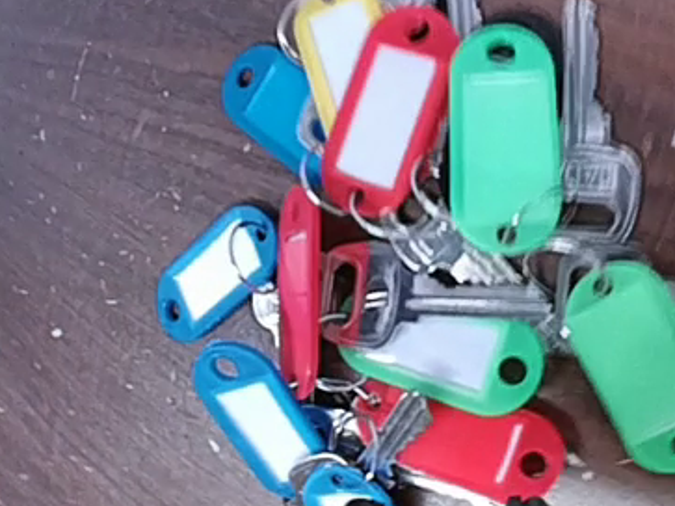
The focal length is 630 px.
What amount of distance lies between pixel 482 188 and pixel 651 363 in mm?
49

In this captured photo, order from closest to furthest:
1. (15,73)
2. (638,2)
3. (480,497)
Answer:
(638,2)
(480,497)
(15,73)

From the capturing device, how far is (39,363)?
214 mm

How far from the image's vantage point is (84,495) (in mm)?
207

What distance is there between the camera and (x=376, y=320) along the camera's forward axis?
0.462 ft

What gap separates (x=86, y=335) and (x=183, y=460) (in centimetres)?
5.3

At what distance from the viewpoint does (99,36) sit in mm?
195

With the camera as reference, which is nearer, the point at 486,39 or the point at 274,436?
the point at 486,39

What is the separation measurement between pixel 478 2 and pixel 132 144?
111 mm

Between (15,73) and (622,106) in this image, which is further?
(15,73)

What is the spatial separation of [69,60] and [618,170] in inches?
7.12

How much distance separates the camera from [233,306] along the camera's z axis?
0.163 m

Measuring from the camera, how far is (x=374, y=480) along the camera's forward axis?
14.1 cm

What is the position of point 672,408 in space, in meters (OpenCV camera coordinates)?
(0.066, 0.033, 0.113)

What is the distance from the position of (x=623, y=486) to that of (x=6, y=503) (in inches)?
9.53

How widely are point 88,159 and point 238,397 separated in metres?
0.101

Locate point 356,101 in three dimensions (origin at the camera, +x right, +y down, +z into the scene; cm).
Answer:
(0.4, -3.4, 13.9)

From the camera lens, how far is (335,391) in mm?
146

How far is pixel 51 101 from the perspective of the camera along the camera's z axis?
207 millimetres

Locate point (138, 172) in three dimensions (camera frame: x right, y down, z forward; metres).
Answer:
(-0.061, -0.023, 0.185)

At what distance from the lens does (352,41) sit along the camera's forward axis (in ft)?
0.462

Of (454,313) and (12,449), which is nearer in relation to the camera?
(454,313)

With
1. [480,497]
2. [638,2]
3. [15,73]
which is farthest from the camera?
[15,73]
